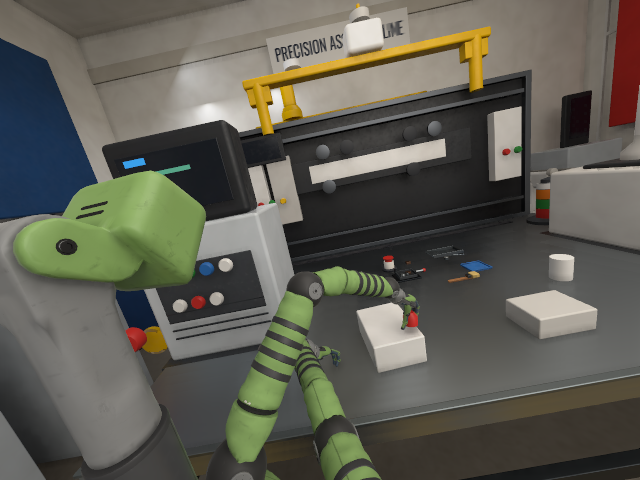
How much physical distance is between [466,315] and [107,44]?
16.891 feet

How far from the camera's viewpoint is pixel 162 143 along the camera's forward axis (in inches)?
42.72

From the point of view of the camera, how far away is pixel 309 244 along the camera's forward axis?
273.2 cm

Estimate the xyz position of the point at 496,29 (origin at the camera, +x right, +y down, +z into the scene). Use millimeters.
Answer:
(2449, -2921, 3211)

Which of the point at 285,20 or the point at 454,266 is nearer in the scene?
the point at 454,266

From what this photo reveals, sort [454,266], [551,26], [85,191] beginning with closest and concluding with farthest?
[85,191] → [454,266] → [551,26]

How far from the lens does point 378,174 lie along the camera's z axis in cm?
247.6

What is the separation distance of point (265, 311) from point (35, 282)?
1.205 meters

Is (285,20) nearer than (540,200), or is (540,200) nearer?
(540,200)

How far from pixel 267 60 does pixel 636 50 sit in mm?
4491

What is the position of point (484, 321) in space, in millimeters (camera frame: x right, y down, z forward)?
(814, 403, 1145)

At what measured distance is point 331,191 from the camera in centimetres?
244.6

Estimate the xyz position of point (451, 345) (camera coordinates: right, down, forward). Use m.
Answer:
(0.592, 0.475, 1.041)

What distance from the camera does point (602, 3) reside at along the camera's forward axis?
3025mm

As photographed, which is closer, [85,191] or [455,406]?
[85,191]

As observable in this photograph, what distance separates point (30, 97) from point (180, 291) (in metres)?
3.063

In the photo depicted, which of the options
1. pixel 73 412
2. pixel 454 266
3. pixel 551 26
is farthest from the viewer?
pixel 551 26

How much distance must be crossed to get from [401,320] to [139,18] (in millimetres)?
4666

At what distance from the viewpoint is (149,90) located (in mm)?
3289

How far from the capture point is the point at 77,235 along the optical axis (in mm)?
141

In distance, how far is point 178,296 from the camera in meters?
1.222

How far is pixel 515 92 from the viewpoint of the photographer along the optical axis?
2.321m

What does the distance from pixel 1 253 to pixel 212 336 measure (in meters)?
1.365
